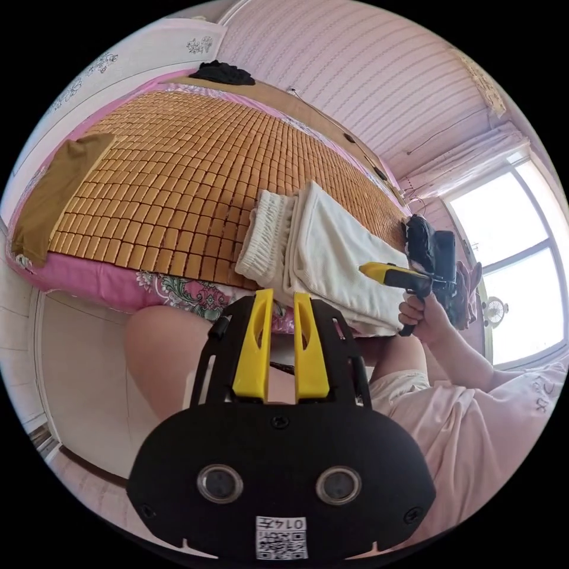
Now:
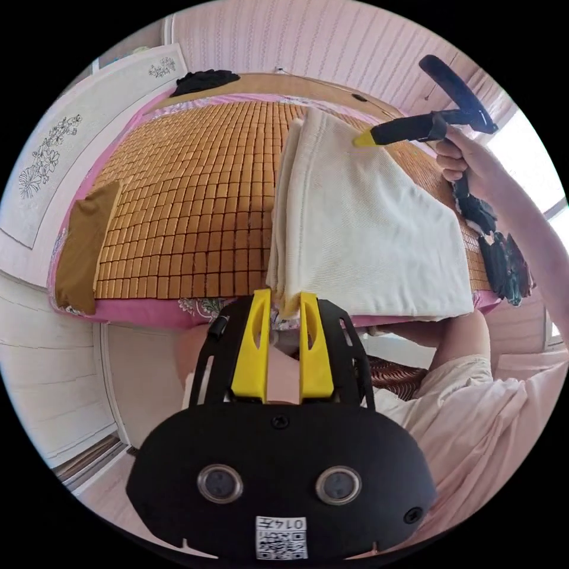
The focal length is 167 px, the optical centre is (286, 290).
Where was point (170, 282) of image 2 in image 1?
[134, 250]
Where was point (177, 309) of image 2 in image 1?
[133, 281]
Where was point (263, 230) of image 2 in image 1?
[239, 225]
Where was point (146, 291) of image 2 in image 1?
[105, 254]
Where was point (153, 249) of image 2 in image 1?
[124, 213]
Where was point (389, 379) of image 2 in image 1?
hidden
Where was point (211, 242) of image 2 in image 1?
[186, 222]
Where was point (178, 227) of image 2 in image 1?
[157, 198]
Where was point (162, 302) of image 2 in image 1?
[119, 270]
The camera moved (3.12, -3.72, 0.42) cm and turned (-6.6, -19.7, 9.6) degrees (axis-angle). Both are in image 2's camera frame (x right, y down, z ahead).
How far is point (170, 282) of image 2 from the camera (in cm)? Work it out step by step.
In image 1: (134, 250)
Lens distortion: too large to triangulate
Depth by eye ≈ 24.0 cm
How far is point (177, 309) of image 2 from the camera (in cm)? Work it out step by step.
In image 1: (133, 281)
Lens distortion: too large to triangulate
Depth by eye ≈ 24.6 cm
